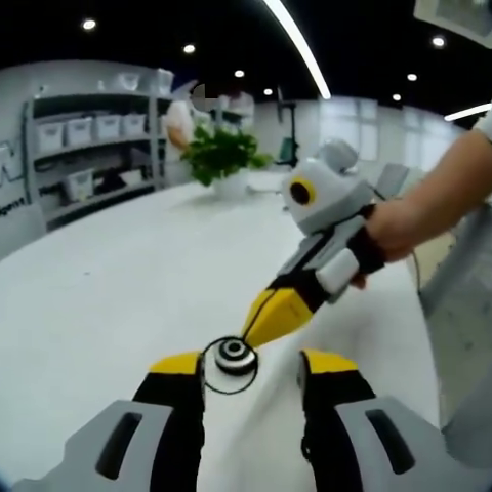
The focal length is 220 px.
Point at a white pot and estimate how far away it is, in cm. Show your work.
Pixel: (233, 187)
Edges: (213, 185), (247, 185)
Apparent size = 247 − 213 = 34 px
Real size ≈ 13.7 cm
Distance from the camera = focal length × real size ÷ apparent size = 220 × 13.7 ÷ 34 = 88.6 cm
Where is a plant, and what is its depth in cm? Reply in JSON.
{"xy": [216, 156], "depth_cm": 74.2}
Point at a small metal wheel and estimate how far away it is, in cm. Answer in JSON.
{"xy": [237, 359], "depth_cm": 18.9}
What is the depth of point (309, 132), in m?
4.644
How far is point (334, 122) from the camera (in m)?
4.287
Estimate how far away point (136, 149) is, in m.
2.403
